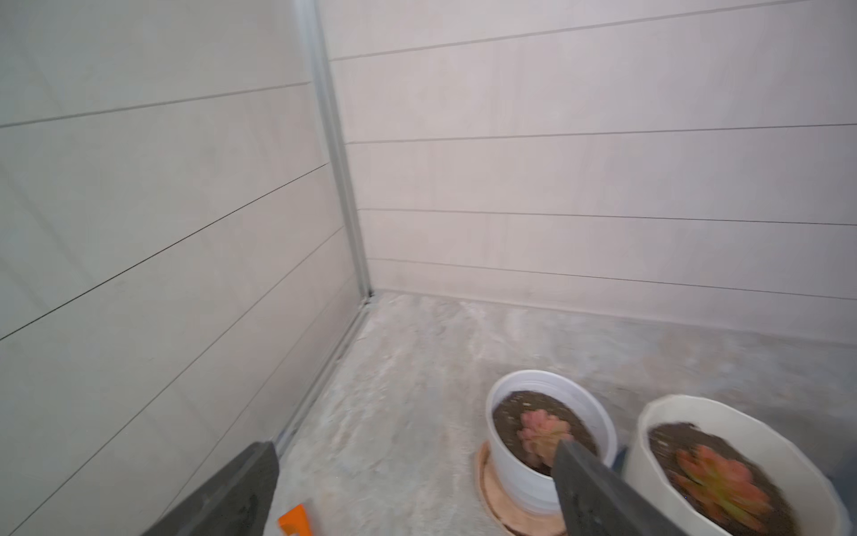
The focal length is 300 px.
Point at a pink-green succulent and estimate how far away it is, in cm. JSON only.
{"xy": [542, 430], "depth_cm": 32.9}
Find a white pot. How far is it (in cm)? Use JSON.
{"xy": [694, 412], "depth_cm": 33.2}
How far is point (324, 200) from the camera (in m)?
0.62
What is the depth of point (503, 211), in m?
0.60
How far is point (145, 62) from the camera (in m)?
0.31
